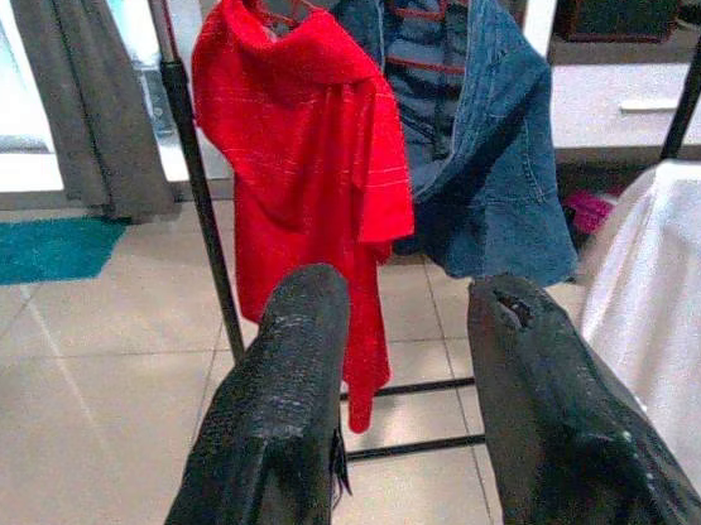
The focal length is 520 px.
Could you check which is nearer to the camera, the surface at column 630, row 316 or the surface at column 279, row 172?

surface at column 630, row 316

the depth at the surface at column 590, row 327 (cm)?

41.8

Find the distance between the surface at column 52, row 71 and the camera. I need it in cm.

134.2

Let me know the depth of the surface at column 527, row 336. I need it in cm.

7.3

